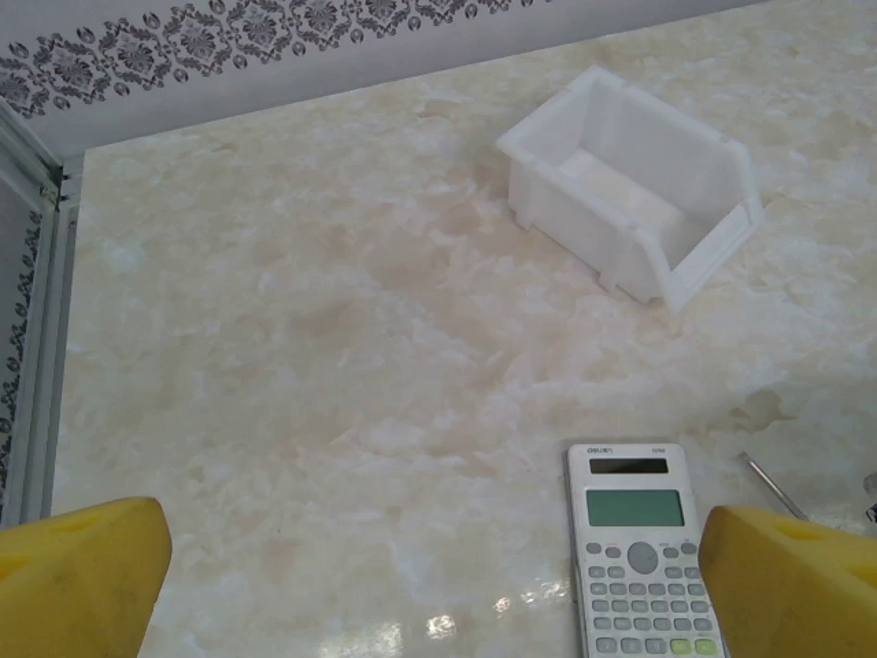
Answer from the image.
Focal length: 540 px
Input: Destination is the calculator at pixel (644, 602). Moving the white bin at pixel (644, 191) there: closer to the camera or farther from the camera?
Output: closer
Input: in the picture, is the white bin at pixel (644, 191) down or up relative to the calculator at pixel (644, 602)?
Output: up
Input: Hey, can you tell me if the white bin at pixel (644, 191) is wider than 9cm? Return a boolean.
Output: True
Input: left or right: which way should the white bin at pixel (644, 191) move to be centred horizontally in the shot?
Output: left
